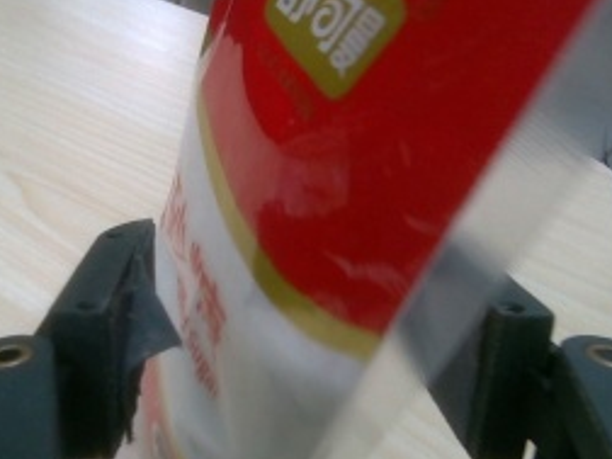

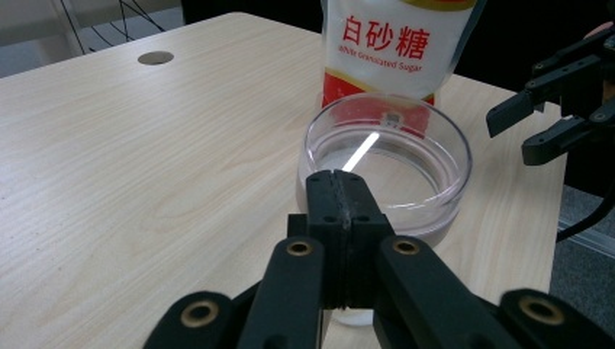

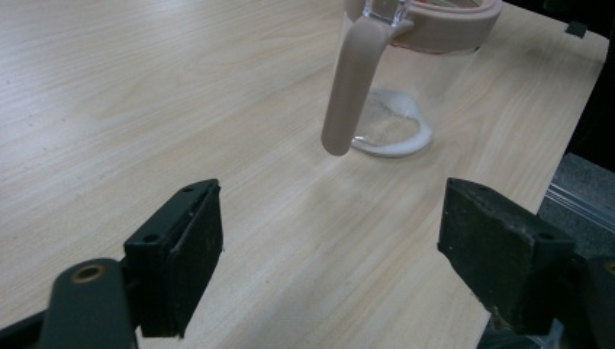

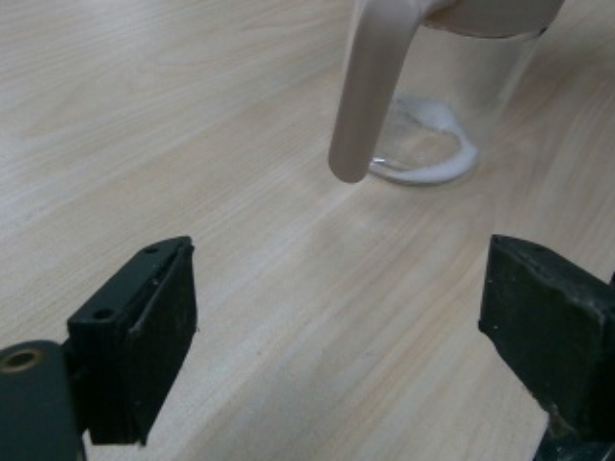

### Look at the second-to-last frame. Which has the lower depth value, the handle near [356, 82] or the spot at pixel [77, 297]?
the spot at pixel [77, 297]

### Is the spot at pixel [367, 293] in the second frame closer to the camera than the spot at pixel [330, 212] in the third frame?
yes

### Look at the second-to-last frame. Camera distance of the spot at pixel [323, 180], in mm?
190 mm

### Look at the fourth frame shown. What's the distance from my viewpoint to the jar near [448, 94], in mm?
169 mm

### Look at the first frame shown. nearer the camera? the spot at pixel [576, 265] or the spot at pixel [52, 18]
the spot at pixel [576, 265]

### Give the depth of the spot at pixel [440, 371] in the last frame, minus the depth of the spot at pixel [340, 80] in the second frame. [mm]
-144 mm

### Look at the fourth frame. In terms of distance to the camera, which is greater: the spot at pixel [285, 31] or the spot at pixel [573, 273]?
the spot at pixel [285, 31]

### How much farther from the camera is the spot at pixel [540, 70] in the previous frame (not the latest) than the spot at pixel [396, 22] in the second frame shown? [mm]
84 mm

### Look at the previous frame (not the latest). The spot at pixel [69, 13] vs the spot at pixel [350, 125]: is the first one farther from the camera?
yes

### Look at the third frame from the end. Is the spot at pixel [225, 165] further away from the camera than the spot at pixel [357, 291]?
yes

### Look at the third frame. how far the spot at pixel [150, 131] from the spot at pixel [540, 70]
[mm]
370 mm

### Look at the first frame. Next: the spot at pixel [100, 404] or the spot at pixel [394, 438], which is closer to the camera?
the spot at pixel [100, 404]

